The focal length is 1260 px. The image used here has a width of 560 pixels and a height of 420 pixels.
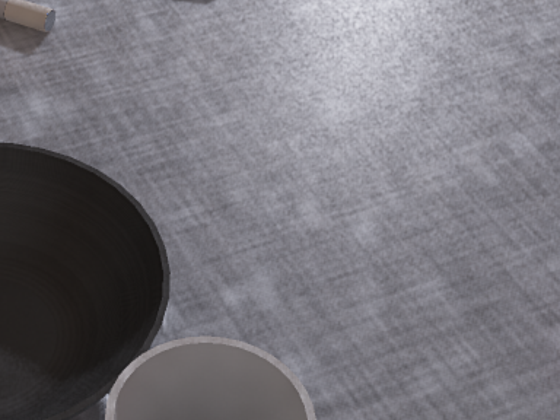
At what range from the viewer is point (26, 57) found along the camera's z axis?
0.714 m

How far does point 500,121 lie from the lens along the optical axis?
71.4 centimetres

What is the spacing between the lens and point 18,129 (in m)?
0.669

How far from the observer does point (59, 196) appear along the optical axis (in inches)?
23.36

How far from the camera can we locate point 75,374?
548 millimetres

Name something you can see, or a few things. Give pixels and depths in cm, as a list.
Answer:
- battery (19, 10): 72.5 cm
